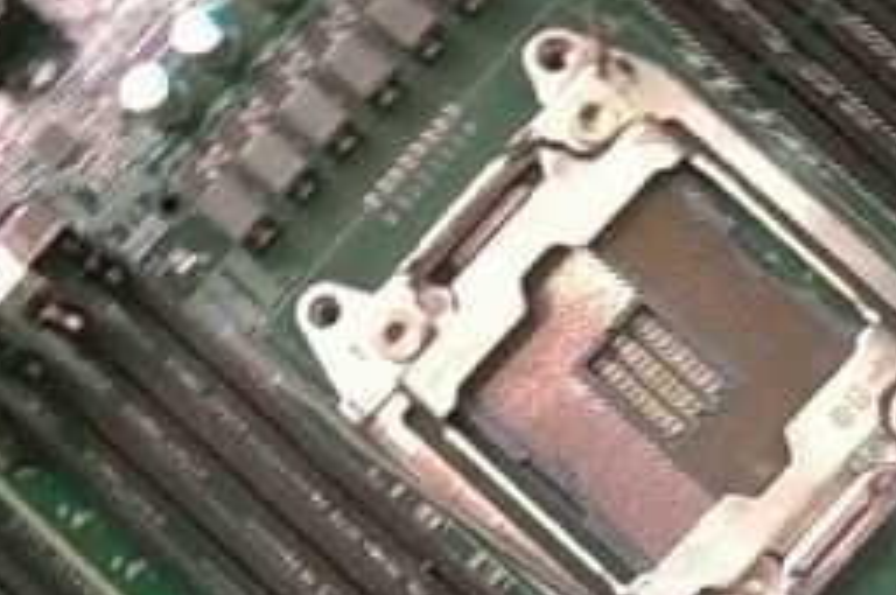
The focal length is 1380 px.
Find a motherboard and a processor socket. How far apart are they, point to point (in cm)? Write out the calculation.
Motherboard: pixel (418, 341), depth ~ 21.9 cm
Processor socket: pixel (645, 365), depth ~ 22.2 cm
Gap in the image plane ~ 3.6 cm
Depth gap = 22.2 - 21.9 = 0.3 cm
Distance = sqrt(gap in the image plane**2 + depth gap**2) = sqrt(3.6**2 + 0.3**2) = 3.6 cm
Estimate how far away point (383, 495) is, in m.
0.224
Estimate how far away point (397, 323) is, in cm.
22.1
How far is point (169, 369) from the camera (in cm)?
22.8
